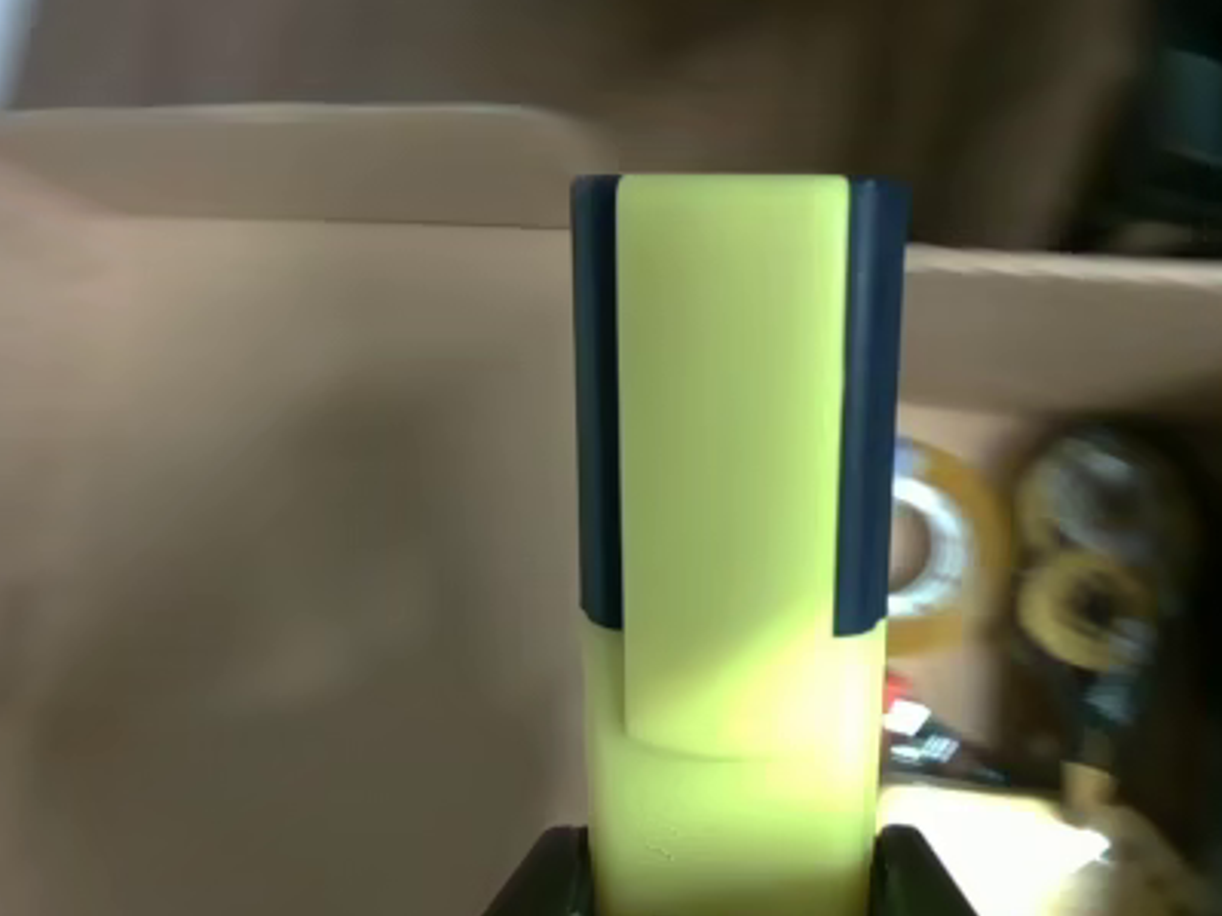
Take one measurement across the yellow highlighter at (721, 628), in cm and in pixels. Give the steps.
Actual span ≈ 2.3 cm
Edge pixels: (583, 628), (883, 628)
Span in pixels = 883 - 583 = 300 px
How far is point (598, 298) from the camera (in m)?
0.07
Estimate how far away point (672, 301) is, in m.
0.07
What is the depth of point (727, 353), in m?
0.07
